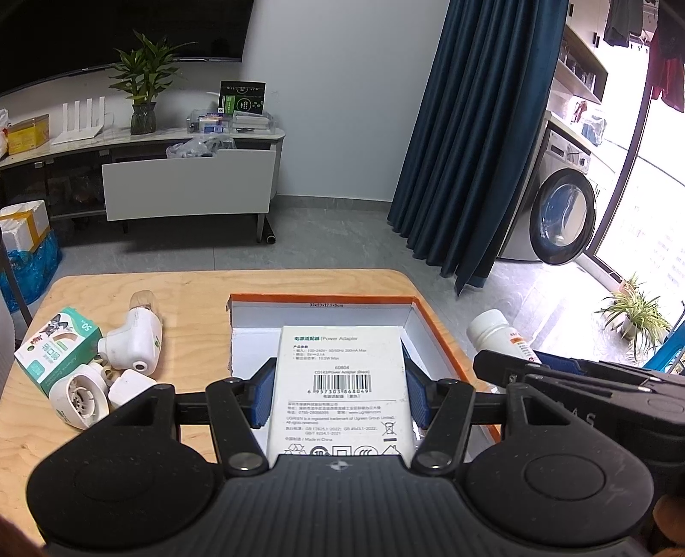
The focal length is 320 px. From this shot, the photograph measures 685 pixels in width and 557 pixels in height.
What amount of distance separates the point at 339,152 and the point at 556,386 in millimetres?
1615

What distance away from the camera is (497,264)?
1649 mm

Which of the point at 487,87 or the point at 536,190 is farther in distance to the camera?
the point at 536,190

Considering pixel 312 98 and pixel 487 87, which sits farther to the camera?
pixel 312 98

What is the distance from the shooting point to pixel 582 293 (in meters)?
1.691

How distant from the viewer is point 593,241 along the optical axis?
2.074 metres

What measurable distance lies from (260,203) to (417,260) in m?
0.761

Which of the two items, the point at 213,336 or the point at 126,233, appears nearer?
the point at 213,336

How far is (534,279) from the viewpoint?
1.626 meters

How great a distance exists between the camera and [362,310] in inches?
15.22

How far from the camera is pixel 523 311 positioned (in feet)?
4.334

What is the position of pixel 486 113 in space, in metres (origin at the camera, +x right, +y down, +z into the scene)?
(0.566, -0.699, 1.015)

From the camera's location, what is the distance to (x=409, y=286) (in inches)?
20.28

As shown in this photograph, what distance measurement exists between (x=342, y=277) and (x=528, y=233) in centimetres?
160.1

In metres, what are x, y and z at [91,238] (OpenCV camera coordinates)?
(-1.088, -0.237, 1.062)

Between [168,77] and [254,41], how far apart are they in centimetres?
40.5

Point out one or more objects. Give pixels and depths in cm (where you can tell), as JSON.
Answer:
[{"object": "tray", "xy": [425, 344], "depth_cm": 37.2}, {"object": "white box", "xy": [340, 385], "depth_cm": 12.6}, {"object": "green box", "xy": [58, 347]}, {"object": "desk", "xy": [192, 295], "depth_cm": 39.2}]

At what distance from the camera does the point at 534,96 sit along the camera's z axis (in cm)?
80.1
